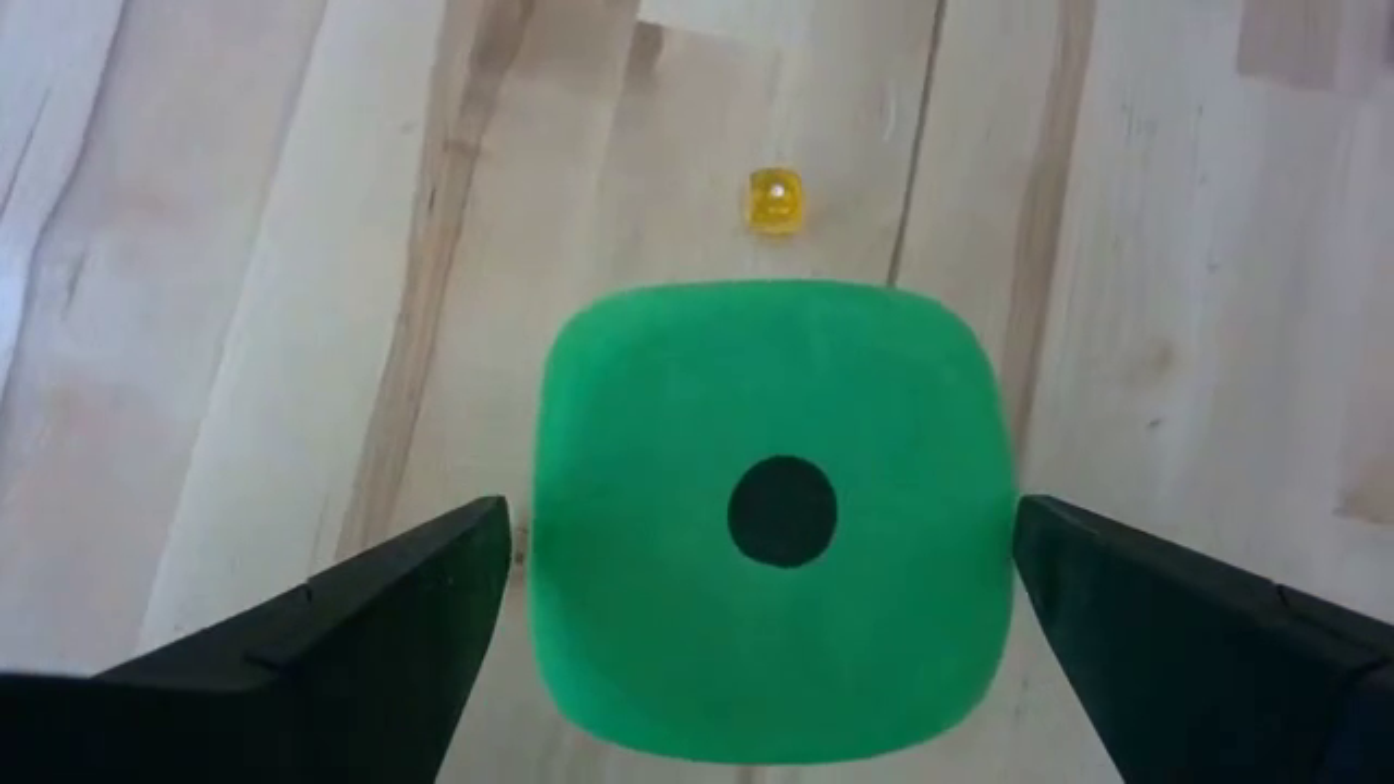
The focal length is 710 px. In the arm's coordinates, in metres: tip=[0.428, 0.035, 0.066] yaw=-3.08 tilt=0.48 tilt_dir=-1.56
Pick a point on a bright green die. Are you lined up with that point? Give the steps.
Bright green die: pixel (776, 497)
Spot straight below the gripper: (767, 520)
Offset right in the image: about 0.001 m
Offset up in the image: about 0.003 m
Image right, in the arm's axes = (cos(yaw), sin(yaw)) = (cos(-3.08), sin(-3.08)) = (-0.998, -0.062)
Image up, in the arm's axes = (-sin(yaw), cos(yaw)) = (0.062, -0.998)
Move = offset right * image right + offset up * image up = 0.001 * (-0.998, -0.062) + 0.003 * (0.062, -0.998) = (-0.001, -0.003) m
New position = tip + move = (0.428, 0.035) + (-0.001, -0.003) = (0.427, 0.032) m
Distance to move = sqrt((-0.001)^2 + (-0.003)^2) = 0.003 m
Lined up (within 0.02 m)? 0.003 < 0.02, so yes
